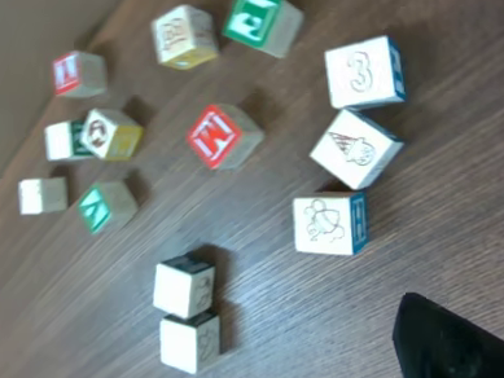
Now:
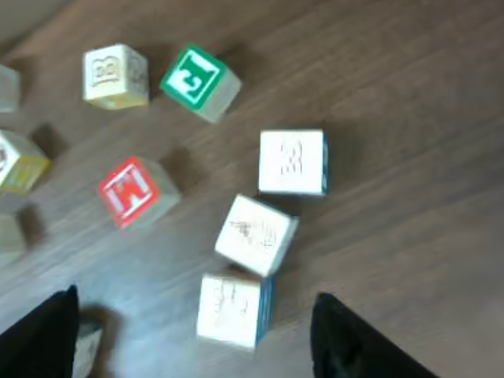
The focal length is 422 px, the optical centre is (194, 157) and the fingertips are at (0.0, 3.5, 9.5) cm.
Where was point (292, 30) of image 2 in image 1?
out of view
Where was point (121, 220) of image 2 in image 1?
[211, 163]
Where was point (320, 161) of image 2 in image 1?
[389, 66]
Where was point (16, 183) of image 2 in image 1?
[118, 152]
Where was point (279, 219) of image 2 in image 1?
[369, 129]
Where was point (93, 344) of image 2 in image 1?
[209, 281]
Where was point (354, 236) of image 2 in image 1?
[442, 136]
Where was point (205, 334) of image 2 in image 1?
[304, 250]
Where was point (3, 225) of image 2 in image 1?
[115, 191]
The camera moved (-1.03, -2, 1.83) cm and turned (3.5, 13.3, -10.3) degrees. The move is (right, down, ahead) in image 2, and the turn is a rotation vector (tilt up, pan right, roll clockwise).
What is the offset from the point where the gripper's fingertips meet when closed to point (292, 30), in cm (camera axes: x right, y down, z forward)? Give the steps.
Same point in image 1: out of view, so can't triangulate
Depth: about 24.5 cm
Right of the camera = (x - centre x) * depth / focal length = (292 - 194) * 24.5 / 422 = 5.7 cm
Down from the camera = (y - centre y) * depth / focal length = (30 - 157) * 24.5 / 422 = -7.4 cm
From the fingertips = (right, down, depth) - fingertips = (5.7, -7.4, 24.5) - (0.0, 3.5, 9.5) = (5.7, -10.9, 15.0) cm
Is that point where the fingertips would close? no
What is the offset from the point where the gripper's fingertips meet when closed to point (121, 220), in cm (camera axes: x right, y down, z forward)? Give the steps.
Same point in image 1: (211, 163)
Lens distortion: small
Corrected for the turn = (211, 163) rotated by (-3.5, -13.3, 10.3) degrees = (109, 183)
Shift in y = 183 - 220 = -37 px
Pixels from centre = 183 - 157 = 26 px
Depth = (focal length * move down - pixels from centre * move ahead) / shift = (422 * (-2) - 26 * 1.83) / (-37) = (-844 - 47.58) / (-37) = -891.58 / (-37) = 24.1 cm
Right of the camera = (x - centre x) * depth / focal length = (121 - 194) * 24.1 / 422 = -4.2 cm
Down from the camera = (y - centre y) * depth / focal length = (220 - 157) * 24.1 / 422 = 3.6 cm
From the fingertips = (right, down, depth) - fingertips = (-4.2, 3.6, 24.1) - (0.0, 3.5, 9.5) = (-4.2, 0.1, 14.6) cm
Is that point where the fingertips would close? no
